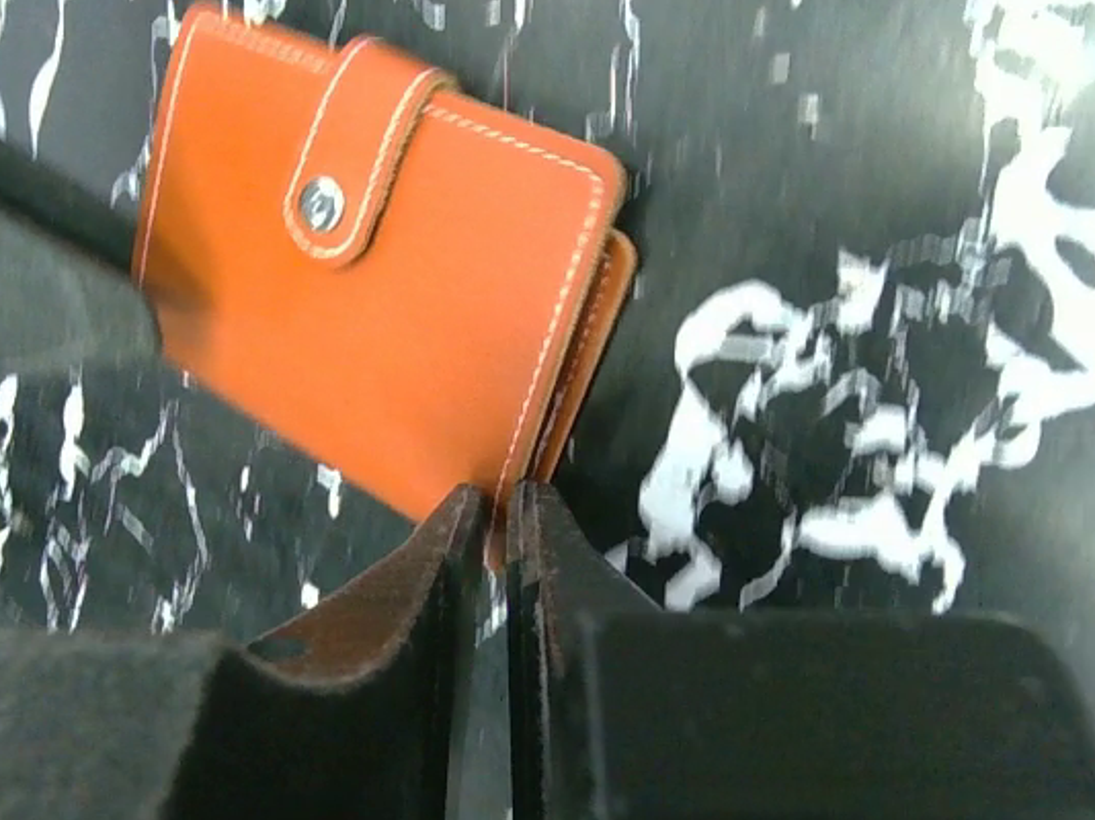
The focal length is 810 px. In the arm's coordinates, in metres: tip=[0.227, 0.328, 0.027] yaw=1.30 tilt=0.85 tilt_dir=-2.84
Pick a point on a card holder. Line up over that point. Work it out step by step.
Card holder: at (386, 263)
Where the gripper would land: (496, 496)
Gap right in the picture ≈ -0.020 m
Gap up in the picture ≈ 0.042 m
Picture right, in the arm's axes = (cos(yaw), sin(yaw)) = (cos(1.30), sin(1.30)) = (0.267, 0.964)
Picture up, in the arm's axes = (-sin(yaw), cos(yaw)) = (-0.964, 0.267)
Move = gap right · picture right + gap up · picture up = -0.020 · (0.267, 0.964) + 0.042 · (-0.964, 0.267) = (-0.046, -0.008) m
Goal = tip + move = (0.227, 0.328) + (-0.046, -0.008) = (0.181, 0.320) m
Length of the move = √((-0.046)² + (-0.008)²) = 0.047 m
Lined up already (within 0.02 m)? 0.047 ≥ 0.02, so no
